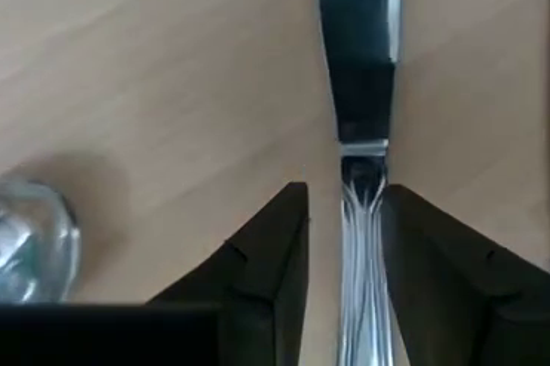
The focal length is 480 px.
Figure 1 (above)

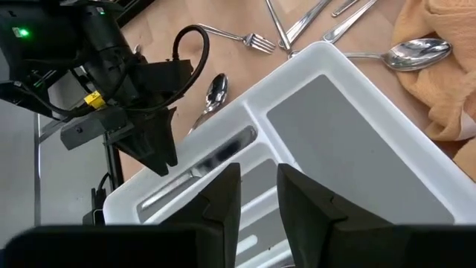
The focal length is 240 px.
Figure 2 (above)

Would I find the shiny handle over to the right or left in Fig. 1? right
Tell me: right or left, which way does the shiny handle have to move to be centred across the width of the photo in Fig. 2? left
